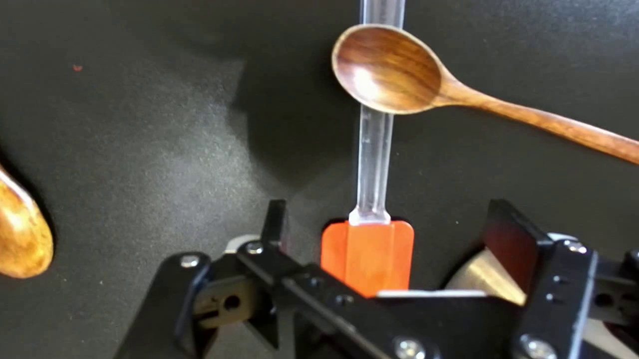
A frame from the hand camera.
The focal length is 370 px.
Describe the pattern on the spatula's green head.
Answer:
The spatula's head is orange, not green, and looks plain.
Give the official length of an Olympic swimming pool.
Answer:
50 metres.
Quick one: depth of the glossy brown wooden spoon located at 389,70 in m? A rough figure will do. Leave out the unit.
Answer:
0.20
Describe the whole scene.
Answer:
A dark, speckled surface holds a spatula with a clear handle and an orange head, with a glossy wooden spoon lying across the handle. Another shiny wooden item is partly visible at the left edge. Black gripper parts with metal screws reach in from the bottom, and a rounded tan object is partly hidden behind them.
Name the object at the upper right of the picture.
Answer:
A wooden spoon.
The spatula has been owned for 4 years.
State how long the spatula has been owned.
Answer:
The spatula has been owned for 4 years.
